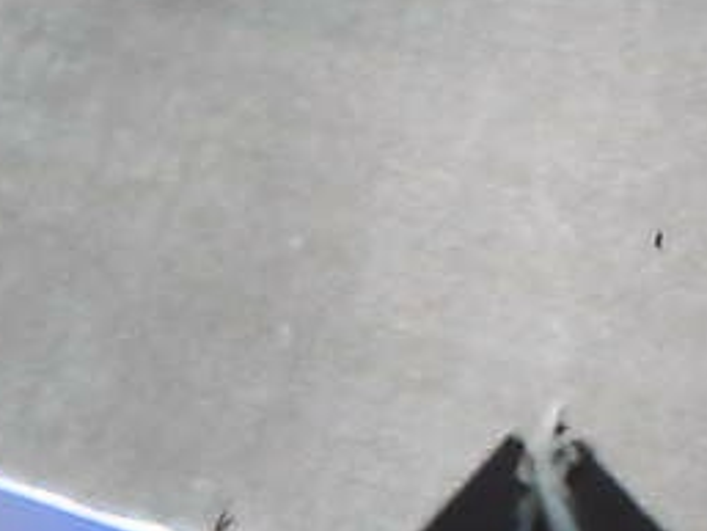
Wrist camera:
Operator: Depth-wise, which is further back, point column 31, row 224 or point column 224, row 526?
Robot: point column 31, row 224
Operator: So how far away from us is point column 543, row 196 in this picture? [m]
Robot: Its depth is about 0.403 metres.
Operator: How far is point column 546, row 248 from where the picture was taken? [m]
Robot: I'd estimate 0.397 metres.
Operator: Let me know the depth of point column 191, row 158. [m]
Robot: Depth: 0.450 metres.
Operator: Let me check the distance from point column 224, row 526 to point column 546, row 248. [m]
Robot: Roughly 0.132 metres.
